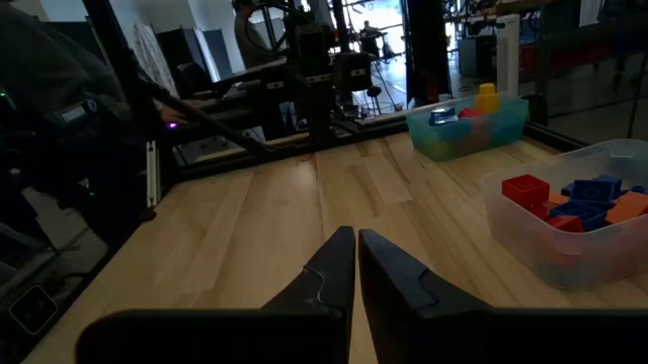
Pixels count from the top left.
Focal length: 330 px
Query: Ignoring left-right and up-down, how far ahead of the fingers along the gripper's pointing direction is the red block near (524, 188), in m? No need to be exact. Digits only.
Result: 0.23
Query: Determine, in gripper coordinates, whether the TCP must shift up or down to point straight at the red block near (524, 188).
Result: down
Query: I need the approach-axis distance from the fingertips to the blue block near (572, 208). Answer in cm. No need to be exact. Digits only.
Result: 19
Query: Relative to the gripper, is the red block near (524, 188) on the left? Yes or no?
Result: No.
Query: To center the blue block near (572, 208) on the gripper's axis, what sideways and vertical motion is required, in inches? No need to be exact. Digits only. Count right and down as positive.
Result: 9, 3
